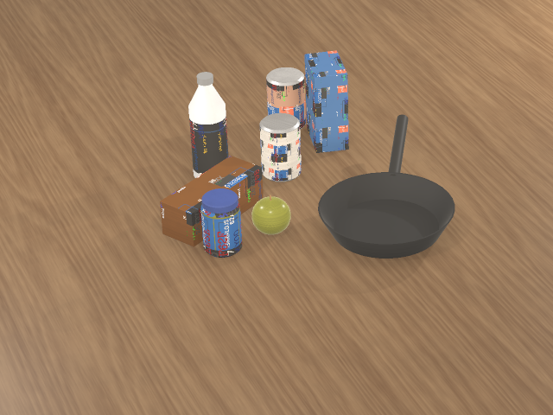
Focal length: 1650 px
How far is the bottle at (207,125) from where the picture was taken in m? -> Around 3.01 m.
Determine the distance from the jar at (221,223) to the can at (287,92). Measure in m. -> Around 0.45 m.
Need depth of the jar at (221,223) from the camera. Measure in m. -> Around 2.81 m.
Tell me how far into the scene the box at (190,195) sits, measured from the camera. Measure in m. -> Around 2.90 m.
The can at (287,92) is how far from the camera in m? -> Around 3.17 m.
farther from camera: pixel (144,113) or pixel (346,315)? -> Pixel (144,113).
